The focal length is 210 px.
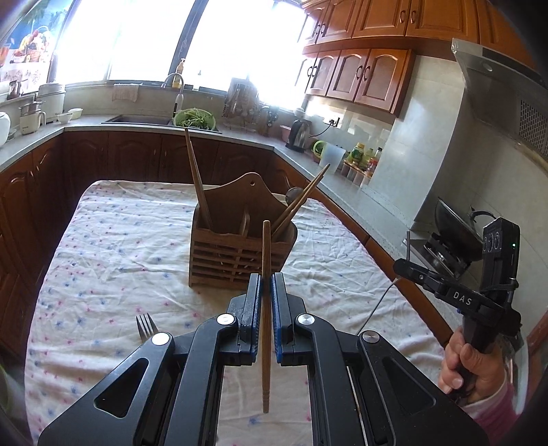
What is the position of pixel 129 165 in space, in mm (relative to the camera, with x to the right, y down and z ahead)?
(-825, -368, 1082)

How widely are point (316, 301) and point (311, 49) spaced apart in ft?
6.242

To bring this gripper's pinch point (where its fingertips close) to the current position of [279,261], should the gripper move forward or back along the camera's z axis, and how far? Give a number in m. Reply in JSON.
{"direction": "forward", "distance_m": 0.192}

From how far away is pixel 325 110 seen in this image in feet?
5.509

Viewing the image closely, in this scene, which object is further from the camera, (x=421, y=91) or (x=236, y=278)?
(x=421, y=91)

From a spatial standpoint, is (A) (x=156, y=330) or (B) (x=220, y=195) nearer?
(A) (x=156, y=330)

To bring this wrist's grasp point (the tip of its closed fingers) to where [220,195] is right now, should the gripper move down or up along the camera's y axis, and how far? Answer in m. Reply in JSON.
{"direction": "up", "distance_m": 0.081}

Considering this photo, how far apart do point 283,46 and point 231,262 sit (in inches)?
84.98

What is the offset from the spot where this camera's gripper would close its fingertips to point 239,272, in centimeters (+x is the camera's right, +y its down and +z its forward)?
(-3.8, 4.0, 20.0)

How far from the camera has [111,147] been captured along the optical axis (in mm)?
962

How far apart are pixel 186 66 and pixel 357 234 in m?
1.819

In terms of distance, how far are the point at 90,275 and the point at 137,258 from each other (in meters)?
0.098

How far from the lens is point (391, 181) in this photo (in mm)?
897

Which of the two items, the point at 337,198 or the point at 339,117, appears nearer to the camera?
the point at 337,198

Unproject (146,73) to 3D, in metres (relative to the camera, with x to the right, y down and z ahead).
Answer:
(-1.027, -1.324, 1.285)

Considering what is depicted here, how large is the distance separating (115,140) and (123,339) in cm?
121.0

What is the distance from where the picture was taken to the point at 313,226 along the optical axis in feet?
2.093

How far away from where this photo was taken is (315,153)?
1.161 meters

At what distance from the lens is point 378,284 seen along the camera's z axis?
1.551 feet

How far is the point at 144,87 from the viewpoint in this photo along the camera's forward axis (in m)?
1.217

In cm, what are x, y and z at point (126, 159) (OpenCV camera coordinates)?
(-83.7, -40.1, 105.1)

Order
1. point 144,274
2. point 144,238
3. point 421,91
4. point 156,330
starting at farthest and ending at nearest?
point 421,91 → point 144,238 → point 144,274 → point 156,330

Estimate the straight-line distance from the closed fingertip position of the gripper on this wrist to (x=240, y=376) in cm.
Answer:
19.0

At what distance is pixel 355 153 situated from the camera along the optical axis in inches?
50.21

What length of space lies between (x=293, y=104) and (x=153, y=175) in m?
1.519

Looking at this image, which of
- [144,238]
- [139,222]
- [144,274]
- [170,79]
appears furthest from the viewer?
[170,79]

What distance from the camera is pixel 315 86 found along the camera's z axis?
53.44 inches
